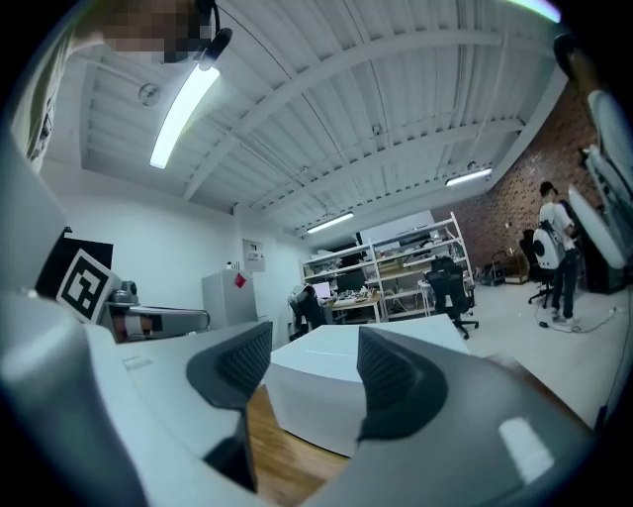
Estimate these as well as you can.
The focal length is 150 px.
pixel (389, 363) vs pixel (318, 186), which is further away
pixel (318, 186)
how far away is pixel (254, 109) from the camera in this shot
(in centimetres) A rough figure will do. Just the number.
146
Is the separation between pixel (246, 358) and the camera under 4cm? Return a boolean.
False
Which lies at the greater depth: pixel (259, 161) or pixel (309, 109)?
pixel (259, 161)
What is the depth value of pixel (408, 354)? (in centimetres) A rough figure will do. Just the number.
5
